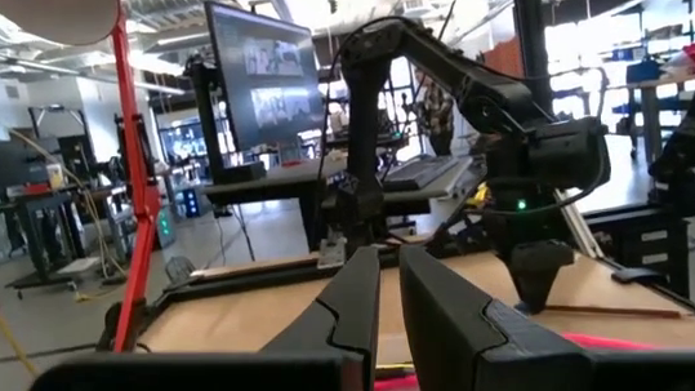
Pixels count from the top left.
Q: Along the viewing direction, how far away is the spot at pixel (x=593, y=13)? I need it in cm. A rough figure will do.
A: 500
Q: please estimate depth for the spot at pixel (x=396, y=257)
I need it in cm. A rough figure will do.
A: 80
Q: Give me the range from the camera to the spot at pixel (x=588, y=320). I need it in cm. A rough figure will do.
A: 50
